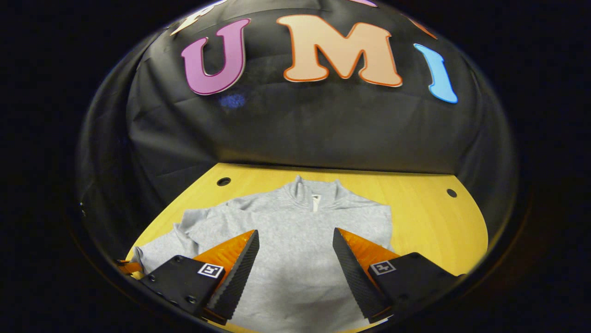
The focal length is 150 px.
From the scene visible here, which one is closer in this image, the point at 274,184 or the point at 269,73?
the point at 269,73

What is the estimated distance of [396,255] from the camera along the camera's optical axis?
74 millimetres

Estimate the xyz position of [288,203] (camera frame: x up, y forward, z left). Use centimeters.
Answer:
(-9.6, 37.0, 2.0)

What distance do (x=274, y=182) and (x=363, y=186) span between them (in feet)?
0.954

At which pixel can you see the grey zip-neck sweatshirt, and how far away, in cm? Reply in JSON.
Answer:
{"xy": [296, 240], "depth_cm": 26.9}

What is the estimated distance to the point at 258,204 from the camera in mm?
371

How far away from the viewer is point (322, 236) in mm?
274

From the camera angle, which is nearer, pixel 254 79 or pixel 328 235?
pixel 328 235

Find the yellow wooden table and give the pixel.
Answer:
(430, 218)

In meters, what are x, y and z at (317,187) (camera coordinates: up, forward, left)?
(-0.054, 0.423, -0.063)

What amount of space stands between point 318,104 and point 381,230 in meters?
0.400

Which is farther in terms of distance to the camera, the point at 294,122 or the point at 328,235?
the point at 294,122

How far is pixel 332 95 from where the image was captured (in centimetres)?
36.6

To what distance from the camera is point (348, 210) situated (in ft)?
1.066

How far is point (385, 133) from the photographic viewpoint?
15.77 inches

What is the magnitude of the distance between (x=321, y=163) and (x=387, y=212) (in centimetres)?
28.2

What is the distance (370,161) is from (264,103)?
405 mm

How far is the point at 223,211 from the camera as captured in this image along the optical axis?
1.103ft

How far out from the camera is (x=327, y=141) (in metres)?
0.449
